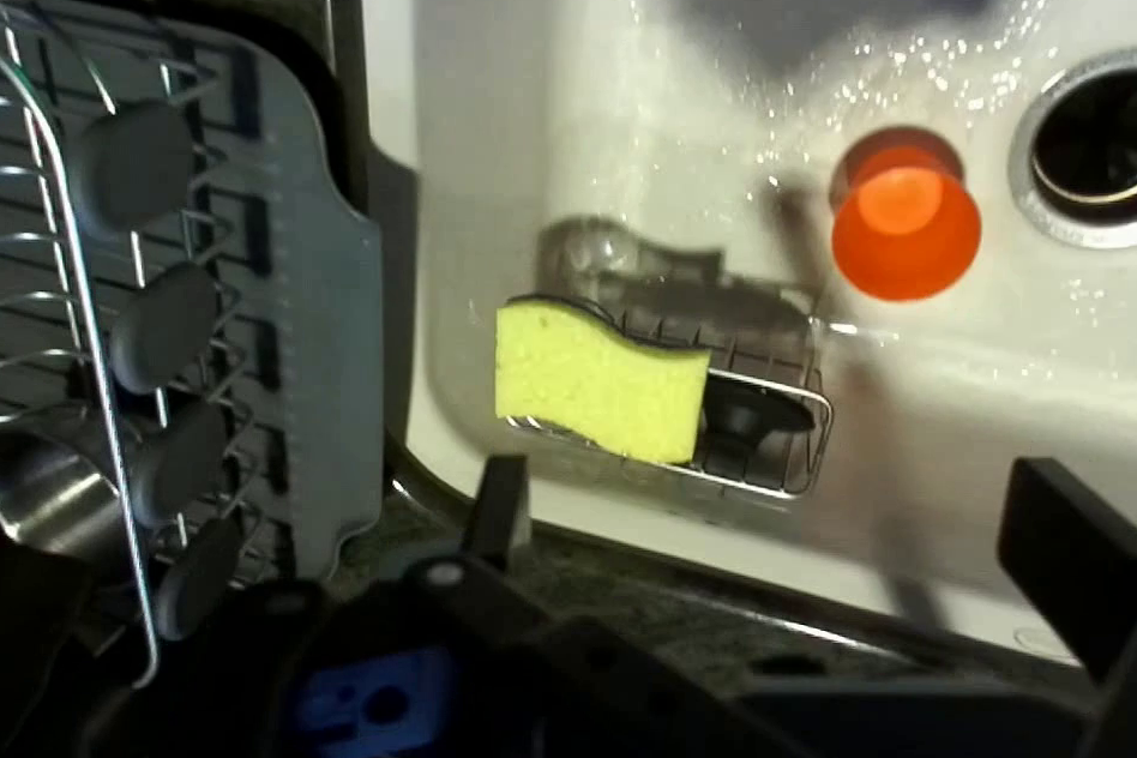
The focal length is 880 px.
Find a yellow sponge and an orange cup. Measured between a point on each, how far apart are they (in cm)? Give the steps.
Yellow sponge: at (614, 386), depth ≈ 46.8 cm
Orange cup: at (907, 218), depth ≈ 50.7 cm
Difference across the image ≈ 19.5 cm
Depth difference = 50.7 - 46.8 = 3.9 cm
Straight-line distance = √(difference across the image² + depth difference²) = √(19.5² + 3.9²) = 19.9 cm
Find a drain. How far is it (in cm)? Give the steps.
Pixel: (1125, 134)
Edges: (1123, 52), (1123, 246)
Size in pixels = 246 - 52 = 194 px
Actual size ≈ 11.0 cm
Distance = focal length · actual size / size in pixels = 880 · 11.0 / 194 = 49.9 cm
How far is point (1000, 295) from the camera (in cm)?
55.4
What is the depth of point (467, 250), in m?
0.499
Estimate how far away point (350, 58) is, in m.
0.381
